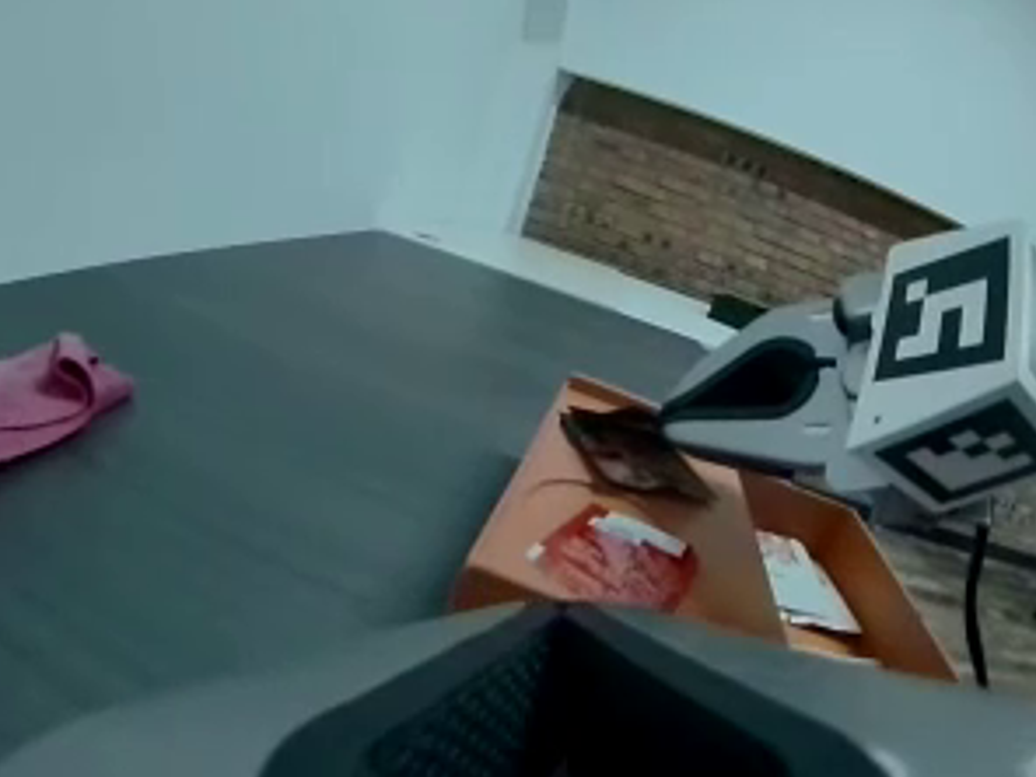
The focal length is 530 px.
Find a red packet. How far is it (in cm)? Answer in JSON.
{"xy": [610, 558], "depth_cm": 20.8}
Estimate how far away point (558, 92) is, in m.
1.814
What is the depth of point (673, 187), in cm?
191.5
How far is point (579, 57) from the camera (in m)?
1.697
